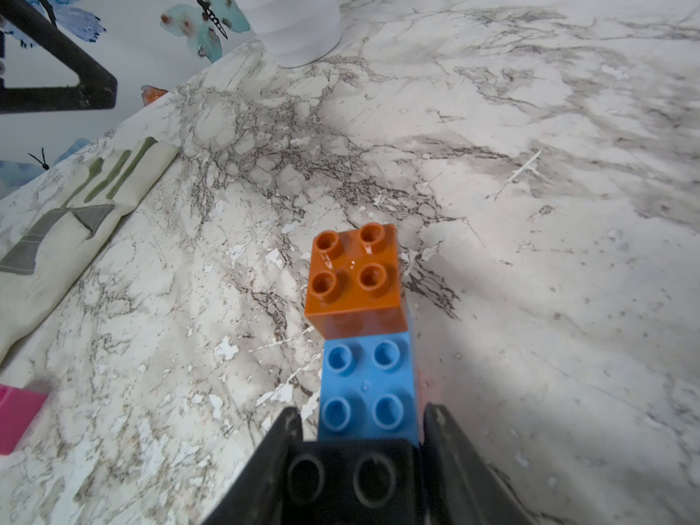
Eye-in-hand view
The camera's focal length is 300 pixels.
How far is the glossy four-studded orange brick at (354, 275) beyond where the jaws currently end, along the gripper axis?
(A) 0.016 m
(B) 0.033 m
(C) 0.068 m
A
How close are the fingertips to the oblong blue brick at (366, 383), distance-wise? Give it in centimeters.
1.8 cm
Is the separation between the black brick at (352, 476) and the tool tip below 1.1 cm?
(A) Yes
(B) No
B
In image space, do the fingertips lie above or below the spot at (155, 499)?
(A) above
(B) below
A
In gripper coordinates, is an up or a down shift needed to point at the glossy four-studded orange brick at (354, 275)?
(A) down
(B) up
B
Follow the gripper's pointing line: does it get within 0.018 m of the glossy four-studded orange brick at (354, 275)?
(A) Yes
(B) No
B
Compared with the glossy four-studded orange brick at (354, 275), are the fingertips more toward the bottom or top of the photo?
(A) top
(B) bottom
B
